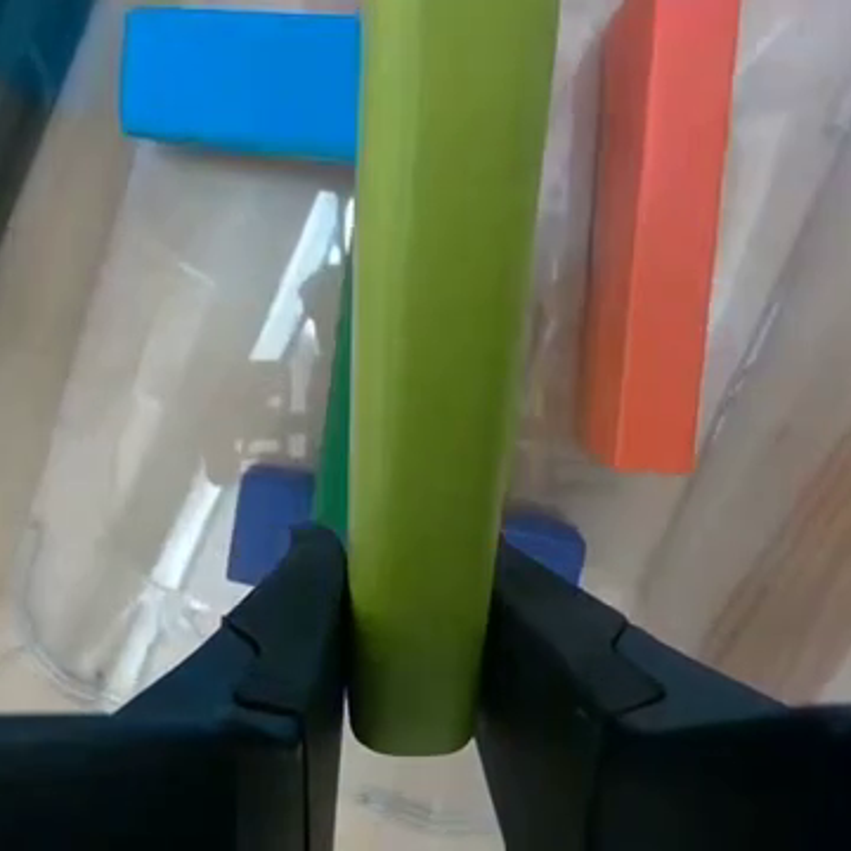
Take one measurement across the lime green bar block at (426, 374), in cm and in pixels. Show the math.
Physical size ≈ 1.4 cm
Edges: (355, 371), (518, 379)
Apparent size = √((518 - 355)² + (379 - 371)²) = 163 px
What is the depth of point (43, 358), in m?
0.183
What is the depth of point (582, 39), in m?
0.161
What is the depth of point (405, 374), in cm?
6.4
